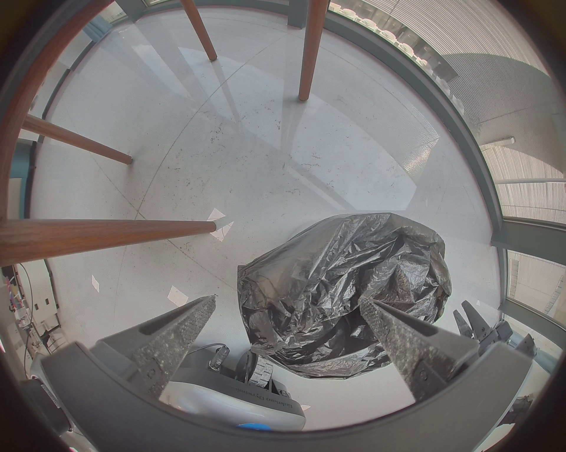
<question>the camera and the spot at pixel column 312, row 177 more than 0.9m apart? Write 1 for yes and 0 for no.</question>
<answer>0</answer>
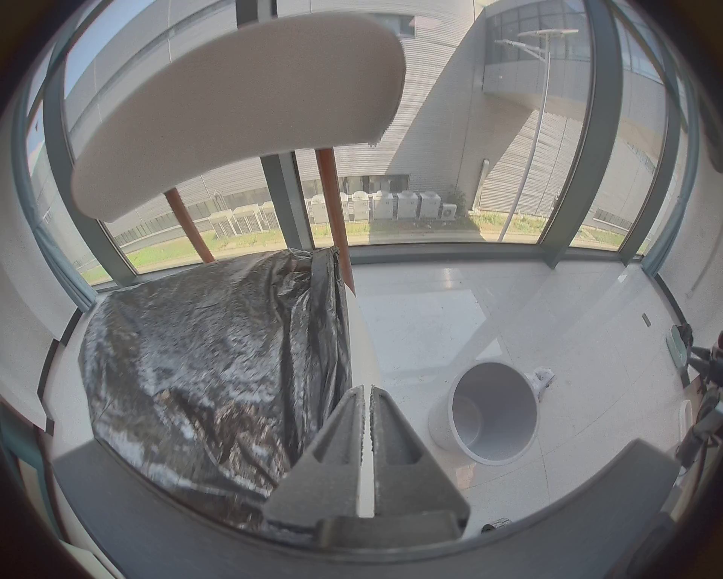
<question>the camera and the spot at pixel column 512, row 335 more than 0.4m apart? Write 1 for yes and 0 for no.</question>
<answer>1</answer>
